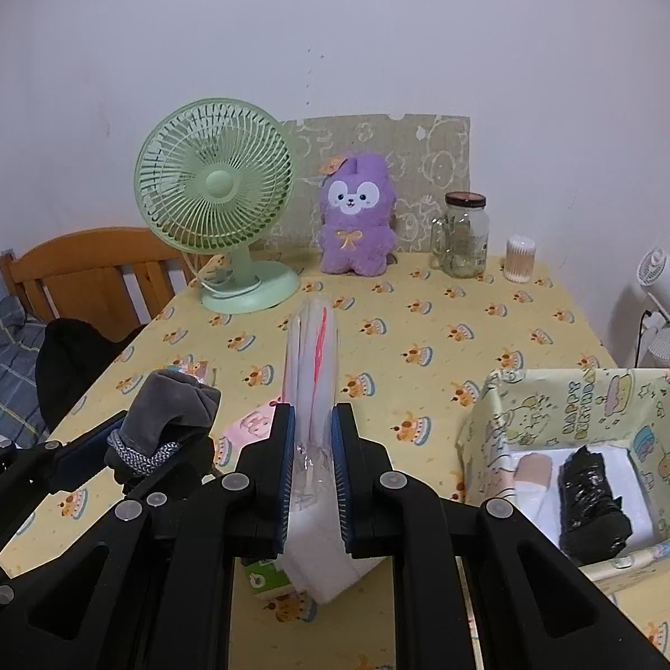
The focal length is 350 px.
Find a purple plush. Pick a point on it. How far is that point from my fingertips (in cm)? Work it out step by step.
Where the fingertips would meet: at (313, 423), depth ≈ 12.9 cm
Purple plush: at (356, 238), depth ≈ 57.7 cm
Ahead = object depth - fingertip depth = 57.7 - 12.9 = 44.8 cm
Right of the fingertips ≈ 7.6 cm
Down from the fingertips ≈ -18.9 cm
Straight-line distance = √(ahead² + right² + down²) = √(44.8² + 7.6² + (-18.9)²) = 49.2 cm
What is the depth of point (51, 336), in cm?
70.9
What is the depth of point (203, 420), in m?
0.132
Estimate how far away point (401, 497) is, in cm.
7.3
